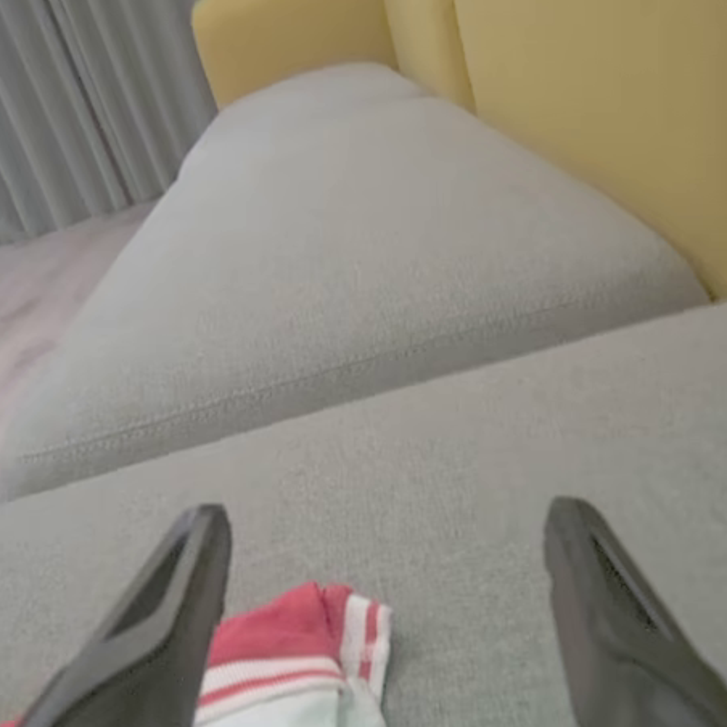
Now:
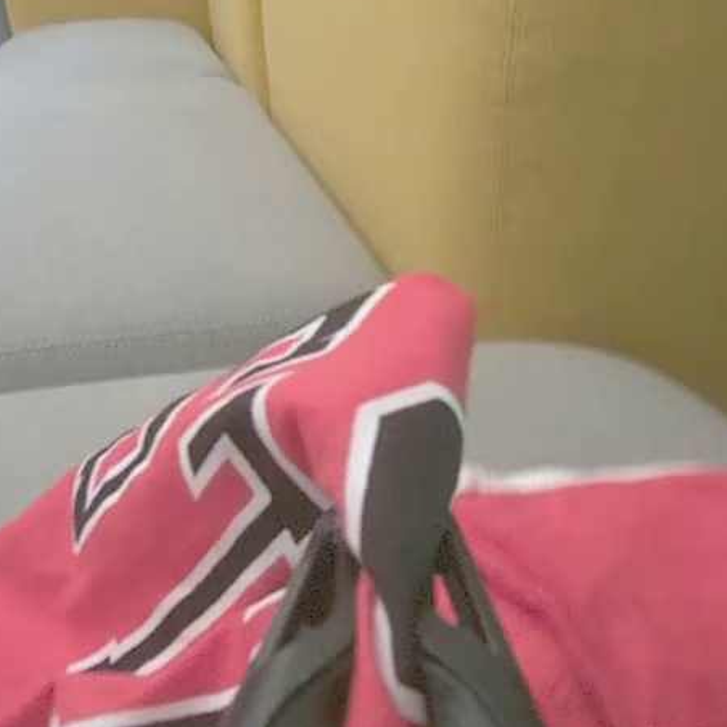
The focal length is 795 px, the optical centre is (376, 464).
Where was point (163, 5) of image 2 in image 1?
[346, 49]
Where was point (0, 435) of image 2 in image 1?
[347, 441]
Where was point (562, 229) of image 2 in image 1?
out of view
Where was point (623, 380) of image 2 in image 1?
out of view
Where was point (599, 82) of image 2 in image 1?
out of view
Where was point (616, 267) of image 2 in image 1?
out of view
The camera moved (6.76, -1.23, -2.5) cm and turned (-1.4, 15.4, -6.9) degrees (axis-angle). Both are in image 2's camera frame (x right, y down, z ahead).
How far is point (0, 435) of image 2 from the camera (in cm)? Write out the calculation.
Same point in image 1: (347, 441)
Lens distortion: small
Corrected for the turn = (347, 441) rotated by (1.4, -15.4, 6.9) degrees = (130, 403)
Disparity in x = 130 − 0 = 130 px
Pixels from centre = 130 − 376 = -246 px
Depth = (focal length × move right − pixels from centre × move ahead) ÷ disparity = (795 × 6.76 − (-246) × (-2.5)) ÷ 130 = (5374.2 − 615) ÷ 130 = 4759.2 ÷ 130 = 36.6 cm
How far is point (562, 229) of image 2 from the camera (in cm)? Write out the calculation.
Same point in image 1: out of view, so can't triangulate
Depth ≈ 54.4 cm
